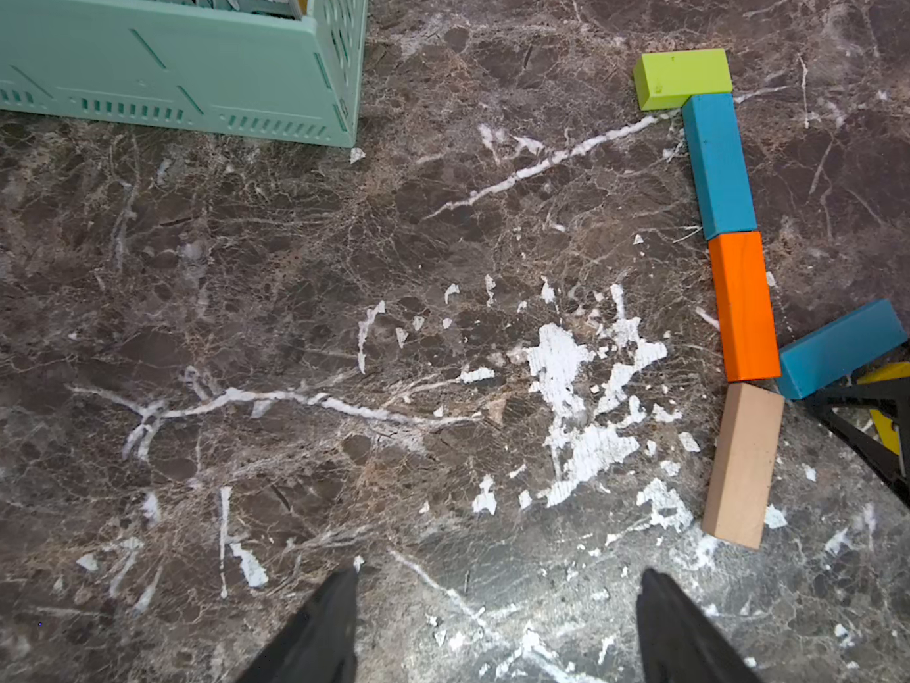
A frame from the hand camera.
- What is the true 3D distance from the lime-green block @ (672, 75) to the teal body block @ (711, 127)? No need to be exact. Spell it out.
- forty-two millimetres
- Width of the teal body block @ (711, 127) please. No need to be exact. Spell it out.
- thirty-four millimetres
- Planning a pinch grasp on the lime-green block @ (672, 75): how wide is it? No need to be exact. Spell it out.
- thirty-three millimetres
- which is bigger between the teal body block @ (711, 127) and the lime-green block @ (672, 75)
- the teal body block
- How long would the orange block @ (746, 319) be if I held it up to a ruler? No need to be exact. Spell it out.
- eighty-eight millimetres
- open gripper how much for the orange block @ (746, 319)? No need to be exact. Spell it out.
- thirty-two millimetres
